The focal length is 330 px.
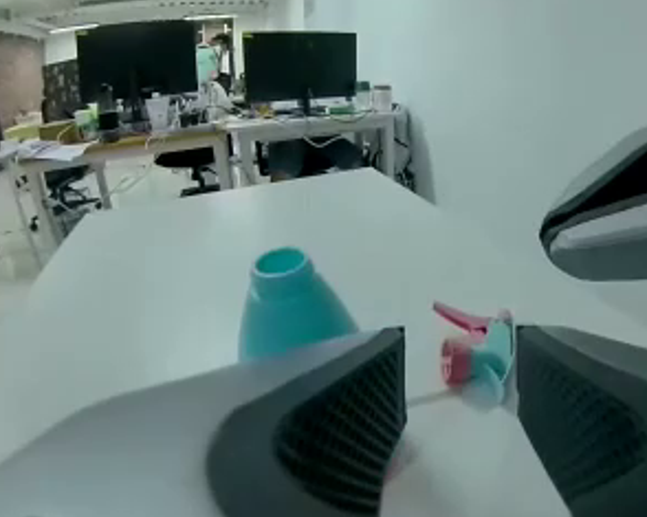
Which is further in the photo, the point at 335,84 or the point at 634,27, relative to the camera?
the point at 335,84

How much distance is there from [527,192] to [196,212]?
1.101 metres

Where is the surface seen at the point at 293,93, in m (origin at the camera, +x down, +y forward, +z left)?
(-0.842, 1.674, 0.200)

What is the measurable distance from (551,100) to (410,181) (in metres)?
1.123

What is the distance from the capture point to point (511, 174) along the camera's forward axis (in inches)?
44.62

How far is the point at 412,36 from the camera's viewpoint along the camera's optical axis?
148.8 centimetres

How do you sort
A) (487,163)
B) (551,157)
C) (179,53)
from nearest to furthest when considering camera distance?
1. (551,157)
2. (487,163)
3. (179,53)

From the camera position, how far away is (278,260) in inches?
6.43

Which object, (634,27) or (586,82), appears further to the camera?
(586,82)

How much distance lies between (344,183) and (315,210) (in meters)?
0.134

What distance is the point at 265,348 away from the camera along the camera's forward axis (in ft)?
0.511

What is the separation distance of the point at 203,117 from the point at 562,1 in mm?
1561

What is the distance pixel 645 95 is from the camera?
51.9cm

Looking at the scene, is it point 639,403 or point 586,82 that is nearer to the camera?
point 639,403

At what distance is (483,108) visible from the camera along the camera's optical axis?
3.835 ft

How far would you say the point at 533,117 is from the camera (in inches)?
36.65

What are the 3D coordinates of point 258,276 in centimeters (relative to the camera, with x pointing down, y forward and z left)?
(0.8, 15.0, 2.7)

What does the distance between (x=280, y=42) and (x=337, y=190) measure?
132.3 centimetres

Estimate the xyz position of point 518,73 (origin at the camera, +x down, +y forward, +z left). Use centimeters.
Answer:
(-66.4, 92.6, -67.1)

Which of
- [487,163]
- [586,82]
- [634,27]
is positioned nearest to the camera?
[634,27]

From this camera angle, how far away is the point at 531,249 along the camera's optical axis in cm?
116.1

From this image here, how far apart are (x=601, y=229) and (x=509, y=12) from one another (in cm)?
128.5

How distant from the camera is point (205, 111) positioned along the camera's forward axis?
149.7 centimetres
